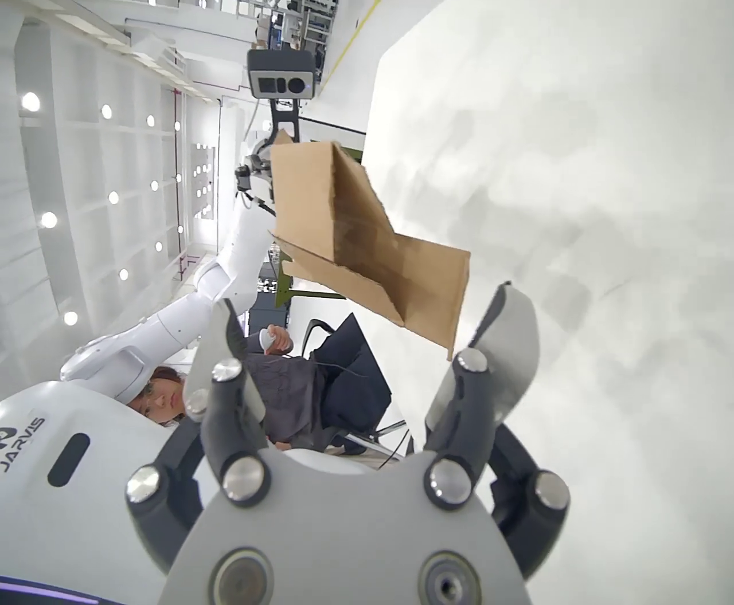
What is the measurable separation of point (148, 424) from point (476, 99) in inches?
24.82

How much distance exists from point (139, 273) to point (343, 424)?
21.919 feet

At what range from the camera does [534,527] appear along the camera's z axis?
0.057 meters

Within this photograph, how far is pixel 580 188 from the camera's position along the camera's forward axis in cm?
18.7

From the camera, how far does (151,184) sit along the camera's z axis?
5733mm

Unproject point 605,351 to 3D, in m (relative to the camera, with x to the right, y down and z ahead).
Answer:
(0.161, 0.043, 0.166)

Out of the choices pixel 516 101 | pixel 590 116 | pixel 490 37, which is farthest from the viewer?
pixel 490 37

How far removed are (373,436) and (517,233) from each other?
3.176ft

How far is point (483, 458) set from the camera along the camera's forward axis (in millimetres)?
62

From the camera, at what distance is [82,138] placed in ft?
13.027

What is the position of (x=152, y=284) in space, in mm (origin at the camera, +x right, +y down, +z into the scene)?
(-4650, -25, 6023)

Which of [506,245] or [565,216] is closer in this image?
[565,216]

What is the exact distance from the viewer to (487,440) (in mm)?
65

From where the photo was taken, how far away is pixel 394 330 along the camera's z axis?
1.586 feet

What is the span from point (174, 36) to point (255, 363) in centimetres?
647.0

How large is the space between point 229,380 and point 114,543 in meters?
0.409

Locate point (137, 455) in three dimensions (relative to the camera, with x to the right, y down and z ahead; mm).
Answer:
(-301, 233, 349)

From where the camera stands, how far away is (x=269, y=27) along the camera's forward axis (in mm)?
4577

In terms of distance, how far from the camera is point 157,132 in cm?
570.4

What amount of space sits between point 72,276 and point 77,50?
3.428 metres

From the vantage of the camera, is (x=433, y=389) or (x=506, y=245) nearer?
(x=506, y=245)

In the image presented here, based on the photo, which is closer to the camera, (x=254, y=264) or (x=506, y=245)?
(x=506, y=245)

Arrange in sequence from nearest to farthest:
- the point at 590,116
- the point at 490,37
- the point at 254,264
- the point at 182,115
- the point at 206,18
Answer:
the point at 590,116 → the point at 490,37 → the point at 254,264 → the point at 206,18 → the point at 182,115
